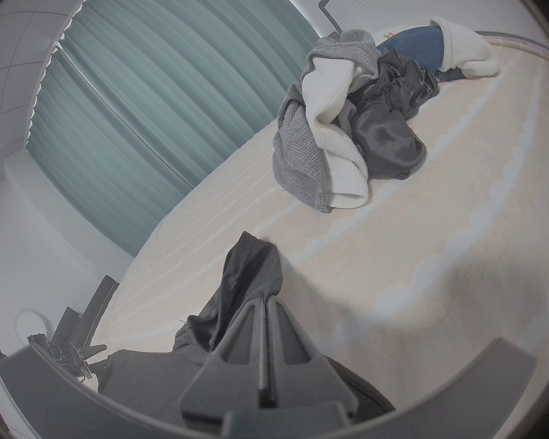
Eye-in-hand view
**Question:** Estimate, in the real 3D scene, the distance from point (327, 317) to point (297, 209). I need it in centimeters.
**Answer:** Approximately 13.0 cm.

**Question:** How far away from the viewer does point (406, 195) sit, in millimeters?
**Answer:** Approximately 122 mm.

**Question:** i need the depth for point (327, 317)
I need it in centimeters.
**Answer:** Approximately 10.4 cm.

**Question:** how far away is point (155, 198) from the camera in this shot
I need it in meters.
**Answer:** Approximately 1.546 m.

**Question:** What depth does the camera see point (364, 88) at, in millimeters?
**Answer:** Approximately 128 mm.

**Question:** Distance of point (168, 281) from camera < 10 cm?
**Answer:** No.

